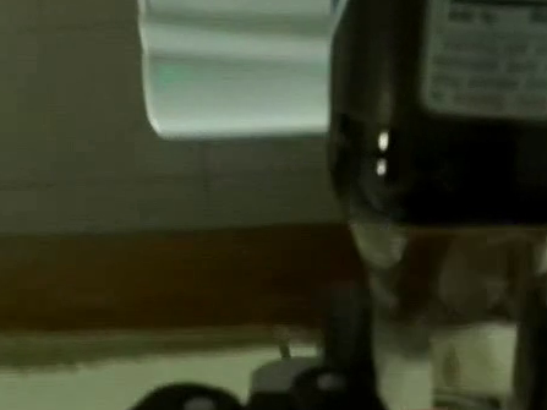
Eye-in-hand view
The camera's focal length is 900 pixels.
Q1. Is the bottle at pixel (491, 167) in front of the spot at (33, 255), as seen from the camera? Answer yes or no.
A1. yes

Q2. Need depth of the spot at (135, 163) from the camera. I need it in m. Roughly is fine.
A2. 0.64 meters

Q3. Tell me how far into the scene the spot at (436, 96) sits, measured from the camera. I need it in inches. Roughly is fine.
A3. 5 inches

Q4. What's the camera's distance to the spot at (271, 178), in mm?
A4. 632 millimeters

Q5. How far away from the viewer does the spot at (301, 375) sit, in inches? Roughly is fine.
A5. 5 inches

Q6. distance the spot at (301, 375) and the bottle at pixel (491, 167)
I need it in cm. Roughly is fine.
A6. 4 centimeters

